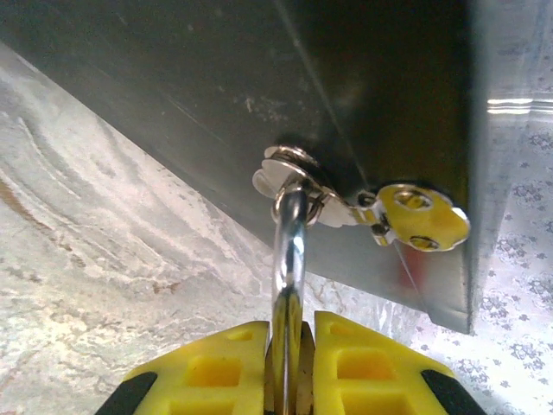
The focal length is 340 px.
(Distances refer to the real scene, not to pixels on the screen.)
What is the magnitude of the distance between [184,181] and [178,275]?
1.59 inches

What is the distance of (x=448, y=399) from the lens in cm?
5.4

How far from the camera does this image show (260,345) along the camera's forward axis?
0.073 metres

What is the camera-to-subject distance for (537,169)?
65.2 centimetres

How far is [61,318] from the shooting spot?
98 millimetres

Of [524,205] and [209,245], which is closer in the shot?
[209,245]

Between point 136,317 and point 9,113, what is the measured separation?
74 millimetres

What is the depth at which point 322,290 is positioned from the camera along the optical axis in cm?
23.6

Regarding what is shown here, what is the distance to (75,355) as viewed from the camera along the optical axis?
10.4cm

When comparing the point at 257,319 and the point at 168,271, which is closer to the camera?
the point at 168,271

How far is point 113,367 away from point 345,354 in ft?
0.289

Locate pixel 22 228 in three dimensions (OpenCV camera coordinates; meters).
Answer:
(-0.065, 0.005, 0.084)

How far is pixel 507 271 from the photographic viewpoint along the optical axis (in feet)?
2.003

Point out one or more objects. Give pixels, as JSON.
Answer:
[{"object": "Starry Night box", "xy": [259, 86]}, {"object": "metal hasp", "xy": [299, 183]}]

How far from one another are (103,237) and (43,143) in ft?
0.102

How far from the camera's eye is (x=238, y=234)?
150mm

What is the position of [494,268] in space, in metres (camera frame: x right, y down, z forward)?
(0.396, 0.112, 0.621)

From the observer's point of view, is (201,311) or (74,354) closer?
(74,354)
